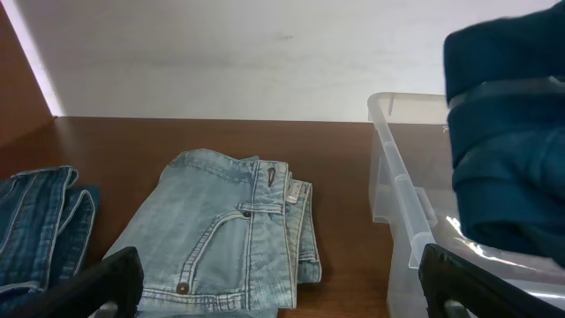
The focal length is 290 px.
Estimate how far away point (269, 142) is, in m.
0.54
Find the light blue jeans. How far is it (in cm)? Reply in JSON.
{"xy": [216, 230], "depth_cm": 29.7}
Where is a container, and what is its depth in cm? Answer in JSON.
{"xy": [412, 200], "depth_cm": 17.9}
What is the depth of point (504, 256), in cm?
30.5
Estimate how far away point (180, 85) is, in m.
0.61
